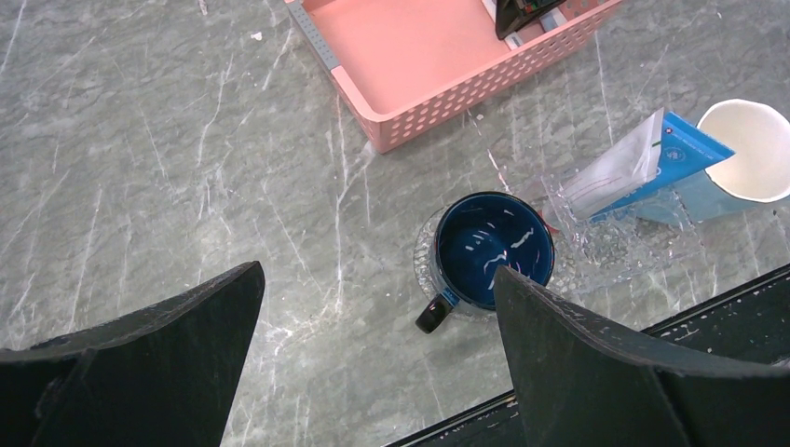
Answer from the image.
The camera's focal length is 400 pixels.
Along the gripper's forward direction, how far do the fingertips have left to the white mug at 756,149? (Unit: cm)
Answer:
Roughly 17.4 cm
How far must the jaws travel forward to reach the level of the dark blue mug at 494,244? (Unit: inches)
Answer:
Roughly 5.6 in
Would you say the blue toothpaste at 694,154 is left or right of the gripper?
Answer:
Right
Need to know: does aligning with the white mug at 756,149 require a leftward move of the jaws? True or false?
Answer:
False
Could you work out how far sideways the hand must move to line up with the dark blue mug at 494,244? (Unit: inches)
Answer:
Right: 3.8 in
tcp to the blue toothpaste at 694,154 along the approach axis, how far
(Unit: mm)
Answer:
Roughly 121 mm
